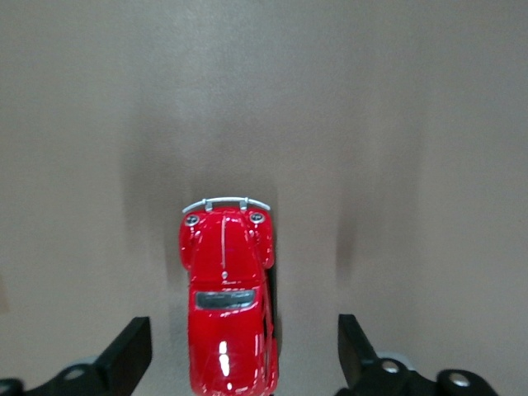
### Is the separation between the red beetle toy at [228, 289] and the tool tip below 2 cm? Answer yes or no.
No.

